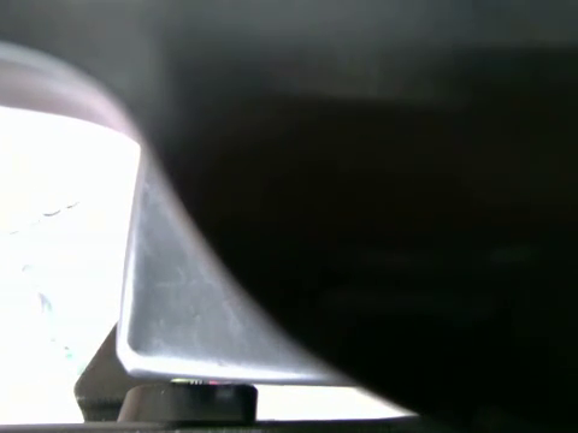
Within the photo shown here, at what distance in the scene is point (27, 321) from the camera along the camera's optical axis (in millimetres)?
189

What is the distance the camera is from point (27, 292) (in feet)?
0.635

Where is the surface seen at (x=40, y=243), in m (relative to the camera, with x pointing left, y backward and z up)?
(0.127, -0.202, -0.014)

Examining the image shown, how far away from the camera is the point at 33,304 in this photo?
19.2 cm

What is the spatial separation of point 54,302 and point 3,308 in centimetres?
2.3

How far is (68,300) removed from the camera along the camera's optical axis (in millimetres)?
195

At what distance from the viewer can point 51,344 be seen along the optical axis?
18.7 centimetres

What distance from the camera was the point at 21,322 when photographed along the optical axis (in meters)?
0.189

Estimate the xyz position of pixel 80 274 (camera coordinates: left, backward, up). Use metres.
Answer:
(0.105, -0.200, -0.030)

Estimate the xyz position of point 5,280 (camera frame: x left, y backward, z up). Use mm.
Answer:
(138, -194, -32)

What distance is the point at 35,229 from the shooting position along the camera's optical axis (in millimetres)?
204

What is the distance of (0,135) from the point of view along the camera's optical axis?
7.97 inches

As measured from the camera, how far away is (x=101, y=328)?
0.192 m
